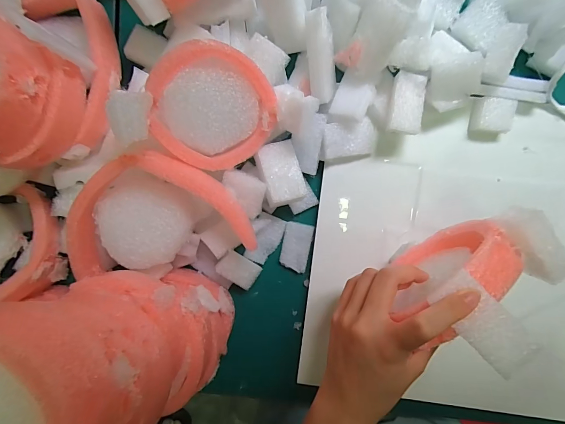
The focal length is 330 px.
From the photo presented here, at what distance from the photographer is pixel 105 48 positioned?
0.271 meters

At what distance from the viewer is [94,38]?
0.863ft

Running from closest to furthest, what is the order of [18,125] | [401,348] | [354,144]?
[401,348] < [18,125] < [354,144]

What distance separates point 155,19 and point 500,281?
0.989ft

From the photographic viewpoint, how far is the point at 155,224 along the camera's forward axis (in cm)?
27.2

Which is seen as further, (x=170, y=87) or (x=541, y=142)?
(x=541, y=142)

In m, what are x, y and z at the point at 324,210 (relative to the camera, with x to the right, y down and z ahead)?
(0.041, -0.002, 0.321)

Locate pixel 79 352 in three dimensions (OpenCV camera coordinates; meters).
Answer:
(-0.089, 0.062, 0.145)

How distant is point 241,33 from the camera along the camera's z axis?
0.953 feet

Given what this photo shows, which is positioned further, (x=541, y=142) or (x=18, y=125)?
(x=541, y=142)

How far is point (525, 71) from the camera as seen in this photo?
0.308m

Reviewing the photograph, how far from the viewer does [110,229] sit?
272 mm

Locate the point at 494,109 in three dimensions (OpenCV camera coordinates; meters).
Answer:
(0.184, -0.090, 0.288)

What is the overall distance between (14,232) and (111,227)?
0.121m

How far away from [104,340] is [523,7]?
0.384m

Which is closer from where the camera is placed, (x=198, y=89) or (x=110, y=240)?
(x=198, y=89)

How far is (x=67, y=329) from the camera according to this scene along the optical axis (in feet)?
0.494

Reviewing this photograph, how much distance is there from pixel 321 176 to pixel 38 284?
10.80 inches

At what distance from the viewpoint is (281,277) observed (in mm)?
335

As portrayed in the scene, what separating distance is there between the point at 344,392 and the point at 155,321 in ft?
0.461

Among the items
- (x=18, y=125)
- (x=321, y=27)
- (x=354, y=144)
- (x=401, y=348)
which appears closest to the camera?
(x=401, y=348)

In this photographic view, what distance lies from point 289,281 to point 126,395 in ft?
0.624

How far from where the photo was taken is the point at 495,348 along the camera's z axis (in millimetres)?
192
